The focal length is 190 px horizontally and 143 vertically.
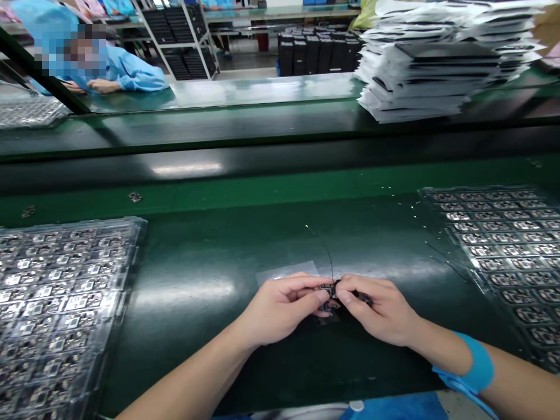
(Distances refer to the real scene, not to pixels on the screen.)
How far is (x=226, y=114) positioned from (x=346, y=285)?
854 millimetres

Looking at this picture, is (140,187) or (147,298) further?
(140,187)

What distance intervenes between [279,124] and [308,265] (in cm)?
68.1

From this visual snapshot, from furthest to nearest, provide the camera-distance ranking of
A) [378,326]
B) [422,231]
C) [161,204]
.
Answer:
[161,204]
[422,231]
[378,326]

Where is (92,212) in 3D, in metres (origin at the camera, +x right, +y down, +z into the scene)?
(-0.426, 0.009, 0.422)

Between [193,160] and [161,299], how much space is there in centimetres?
46.6

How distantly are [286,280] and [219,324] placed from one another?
0.533 ft

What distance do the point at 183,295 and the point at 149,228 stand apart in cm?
20.3

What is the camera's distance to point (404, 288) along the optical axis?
305 millimetres

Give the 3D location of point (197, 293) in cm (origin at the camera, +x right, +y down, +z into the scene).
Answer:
(-13.7, 18.6, 30.9)

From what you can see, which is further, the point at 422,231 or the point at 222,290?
the point at 422,231

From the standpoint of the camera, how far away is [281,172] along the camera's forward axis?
1.693ft

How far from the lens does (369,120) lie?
760 mm

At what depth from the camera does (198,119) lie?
2.367 ft

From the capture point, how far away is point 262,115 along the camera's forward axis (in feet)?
2.367

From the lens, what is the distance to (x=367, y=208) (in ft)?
1.335

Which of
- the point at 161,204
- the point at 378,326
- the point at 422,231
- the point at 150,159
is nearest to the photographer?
the point at 378,326

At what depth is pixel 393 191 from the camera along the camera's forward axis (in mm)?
439

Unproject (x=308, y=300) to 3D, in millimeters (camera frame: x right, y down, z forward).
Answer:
(33, 141, 217)

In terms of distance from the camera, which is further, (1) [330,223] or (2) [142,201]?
(2) [142,201]

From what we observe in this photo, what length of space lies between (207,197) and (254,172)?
0.160 meters

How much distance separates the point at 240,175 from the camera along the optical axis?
50.7 cm

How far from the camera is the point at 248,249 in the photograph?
35.6 cm
